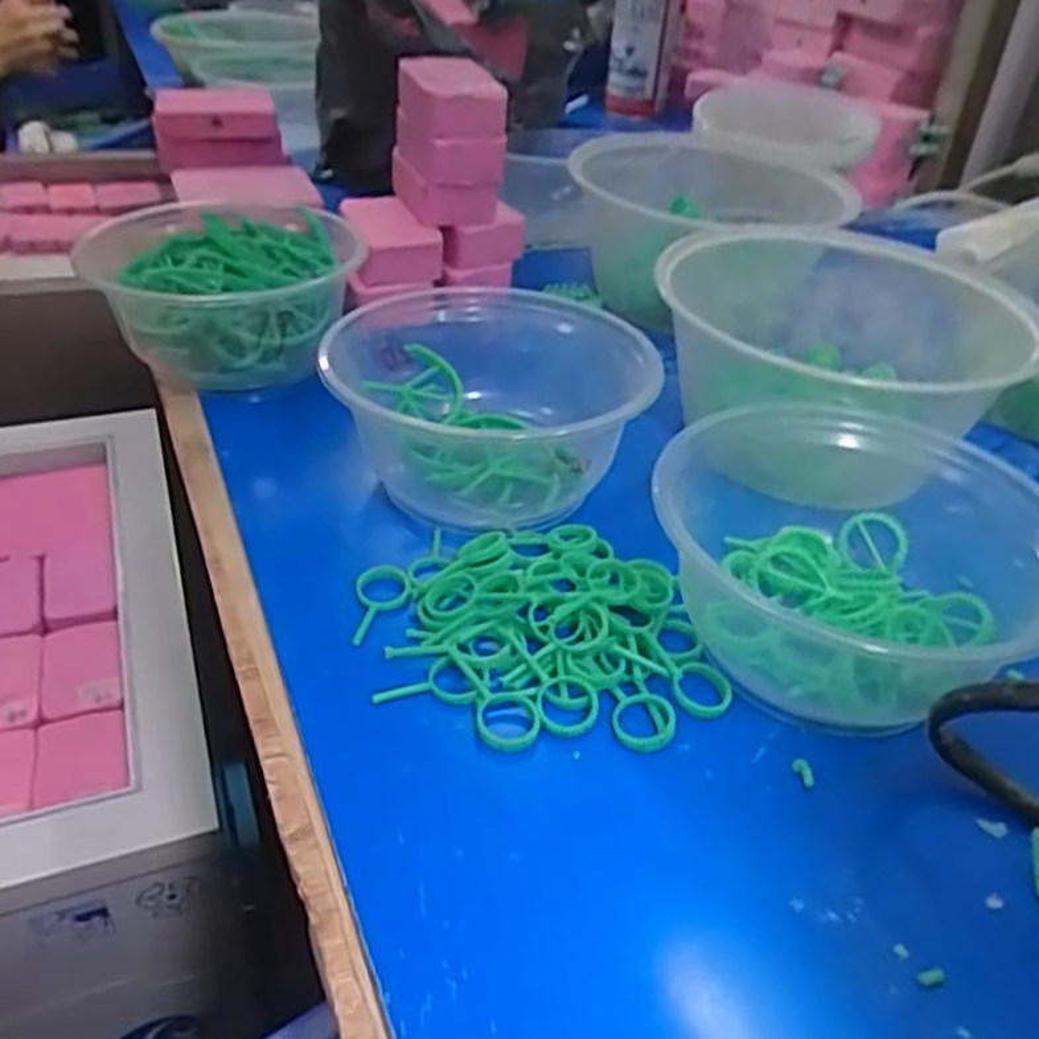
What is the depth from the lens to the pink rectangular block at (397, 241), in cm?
52.3
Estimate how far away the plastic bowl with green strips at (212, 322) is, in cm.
46.0
